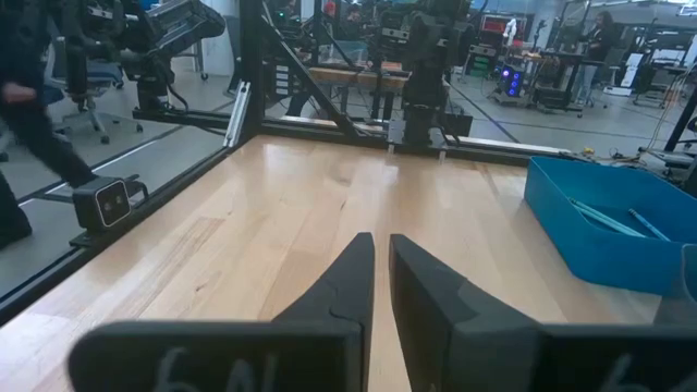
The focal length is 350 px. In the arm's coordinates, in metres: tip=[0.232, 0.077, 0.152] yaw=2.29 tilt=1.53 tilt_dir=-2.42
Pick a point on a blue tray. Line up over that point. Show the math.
Blue tray: pixel (613, 259)
Going straight down, the gripper lands: below the image
Error right in the image: about 0.279 m
Error up in the image: about 0.221 m
Image right, in the arm's axes = (cos(yaw), sin(yaw)) = (cos(2.29), sin(2.29)) = (-0.659, 0.752)
Image up, in the arm's axes = (-sin(yaw), cos(yaw)) = (-0.752, -0.659)
Move = error right * image right + error up * image up = 0.279 * (-0.659, 0.752) + 0.221 * (-0.752, -0.659) = (-0.350, 0.064) m
Target = tip + move = (0.232, 0.077) + (-0.350, 0.064) = (-0.118, 0.141) m
Length of the move = sqrt((-0.350)^2 + 0.064^2) = 0.356 m
Lined up already (within 0.02 m)? 0.356 >= 0.02, so no
